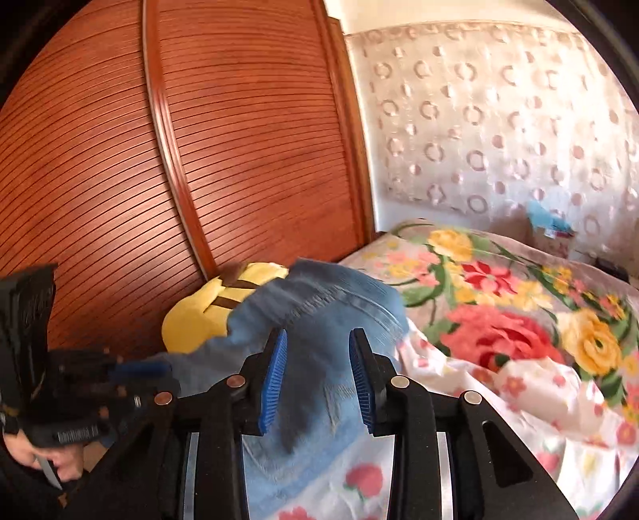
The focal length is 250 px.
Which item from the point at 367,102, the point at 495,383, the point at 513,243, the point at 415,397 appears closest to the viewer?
the point at 415,397

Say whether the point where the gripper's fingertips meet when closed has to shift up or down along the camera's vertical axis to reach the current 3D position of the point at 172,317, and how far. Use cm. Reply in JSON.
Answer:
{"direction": "down", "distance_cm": 5.9}

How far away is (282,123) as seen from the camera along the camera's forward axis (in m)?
0.681

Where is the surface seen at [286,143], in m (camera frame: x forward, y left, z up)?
(0.717, 0.100, 0.414)

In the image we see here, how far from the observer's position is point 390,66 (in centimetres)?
125.4

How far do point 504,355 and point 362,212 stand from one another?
82.8 centimetres

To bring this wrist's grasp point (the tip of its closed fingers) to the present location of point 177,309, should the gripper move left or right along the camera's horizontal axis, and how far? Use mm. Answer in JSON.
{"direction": "left", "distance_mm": 307}

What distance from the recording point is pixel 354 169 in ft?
3.160

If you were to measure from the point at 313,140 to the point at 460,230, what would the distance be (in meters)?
0.749

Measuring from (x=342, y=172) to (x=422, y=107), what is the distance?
1.030m

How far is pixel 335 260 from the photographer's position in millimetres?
1033

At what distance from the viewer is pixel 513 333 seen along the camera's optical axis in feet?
1.678

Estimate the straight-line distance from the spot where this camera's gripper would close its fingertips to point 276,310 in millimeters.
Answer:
93

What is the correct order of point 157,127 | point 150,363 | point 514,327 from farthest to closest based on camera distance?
point 514,327, point 157,127, point 150,363

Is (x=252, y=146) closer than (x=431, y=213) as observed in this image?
Yes

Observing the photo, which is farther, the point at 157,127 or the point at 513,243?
the point at 513,243

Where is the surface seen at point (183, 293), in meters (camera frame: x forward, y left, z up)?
(0.635, 0.383, -0.059)

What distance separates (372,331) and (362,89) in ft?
6.554

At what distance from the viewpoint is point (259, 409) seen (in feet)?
0.222

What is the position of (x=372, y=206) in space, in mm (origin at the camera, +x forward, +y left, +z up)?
(2087, -483, 575)

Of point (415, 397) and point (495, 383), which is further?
point (495, 383)

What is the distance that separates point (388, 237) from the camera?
107.0cm

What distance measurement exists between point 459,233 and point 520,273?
346mm

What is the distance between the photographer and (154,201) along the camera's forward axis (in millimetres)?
511

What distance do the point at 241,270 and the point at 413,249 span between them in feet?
2.217

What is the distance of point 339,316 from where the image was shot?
0.194 metres

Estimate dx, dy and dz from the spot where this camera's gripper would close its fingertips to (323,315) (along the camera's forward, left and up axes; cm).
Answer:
(6.8, -0.3, 0.2)
